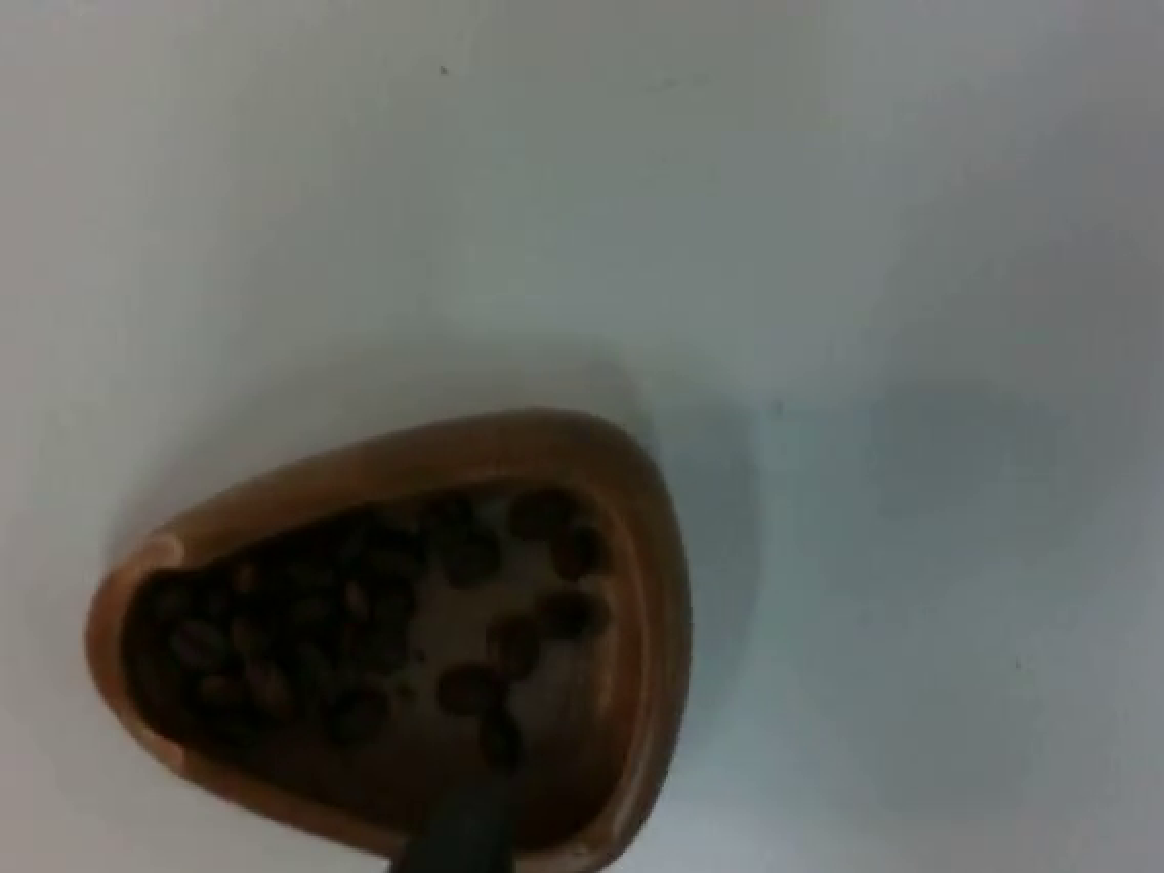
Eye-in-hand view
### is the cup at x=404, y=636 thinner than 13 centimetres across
yes

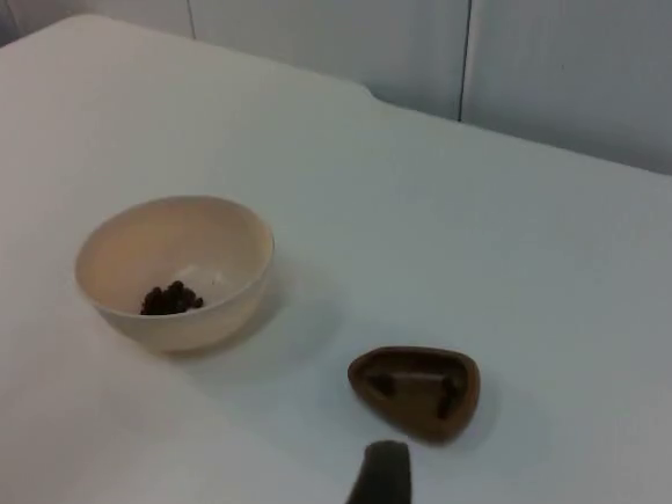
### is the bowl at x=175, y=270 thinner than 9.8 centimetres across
no

